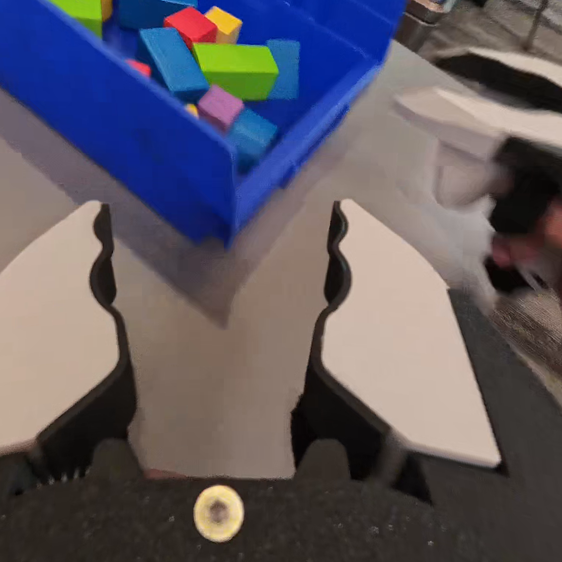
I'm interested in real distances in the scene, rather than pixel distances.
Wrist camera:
What is the distance between point 224,221 and point 294,359, measured point to point?
9.0cm
What is the distance between point 302,314 and point 265,31, measured point to point?
23.6cm
What is the distance between point 464,117 and point 124,40, measured point to point?
25.5cm
Need to know if point 77,315 is further from the camera than point 224,221.
No
Of point 294,359 and point 124,40, which is a longer way from the camera?
Point 124,40
